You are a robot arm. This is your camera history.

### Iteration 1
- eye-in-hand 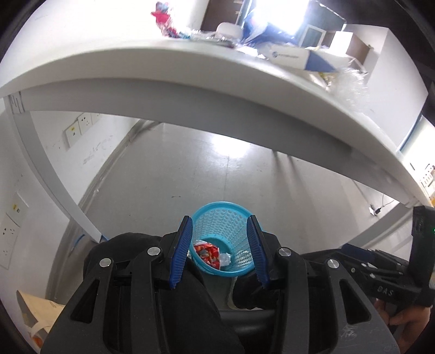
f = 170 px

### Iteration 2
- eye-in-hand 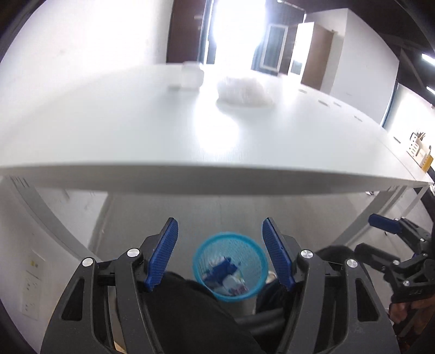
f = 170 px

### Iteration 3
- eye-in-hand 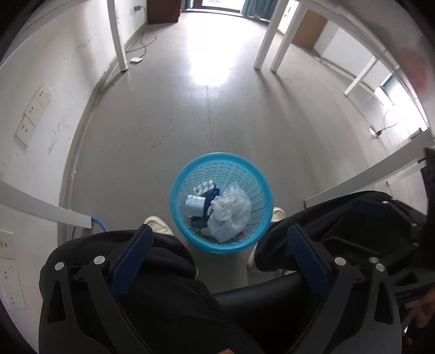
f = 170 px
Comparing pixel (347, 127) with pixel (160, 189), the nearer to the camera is pixel (160, 189).
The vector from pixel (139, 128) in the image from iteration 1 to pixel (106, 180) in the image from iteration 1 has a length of 531mm.
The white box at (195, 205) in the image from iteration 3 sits 509mm from the camera.
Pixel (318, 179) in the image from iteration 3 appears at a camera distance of 778mm.
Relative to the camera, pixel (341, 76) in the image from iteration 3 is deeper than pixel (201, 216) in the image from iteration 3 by 959mm.
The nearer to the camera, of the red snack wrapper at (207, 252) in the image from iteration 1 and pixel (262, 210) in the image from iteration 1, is the red snack wrapper at (207, 252) in the image from iteration 1.
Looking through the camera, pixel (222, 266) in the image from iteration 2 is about 602mm away.
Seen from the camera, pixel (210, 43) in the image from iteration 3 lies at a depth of 1125mm.
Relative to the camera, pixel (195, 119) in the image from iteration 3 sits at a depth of 784mm.
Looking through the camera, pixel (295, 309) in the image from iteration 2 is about 47mm away.
